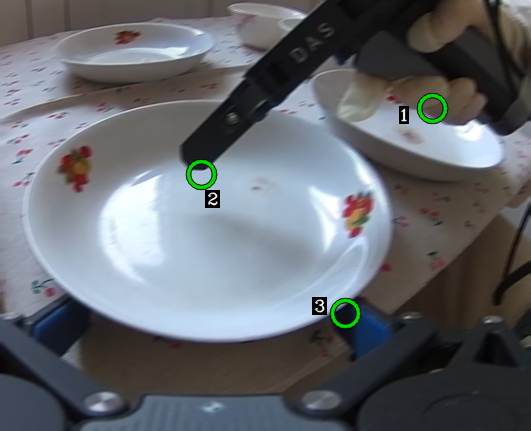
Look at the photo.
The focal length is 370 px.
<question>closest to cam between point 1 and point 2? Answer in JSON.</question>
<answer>{"answer": "point 1"}</answer>
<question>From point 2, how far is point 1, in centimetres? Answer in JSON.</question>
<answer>{"answer_cm": 14.2}</answer>
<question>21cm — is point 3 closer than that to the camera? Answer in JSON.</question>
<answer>{"answer": true}</answer>
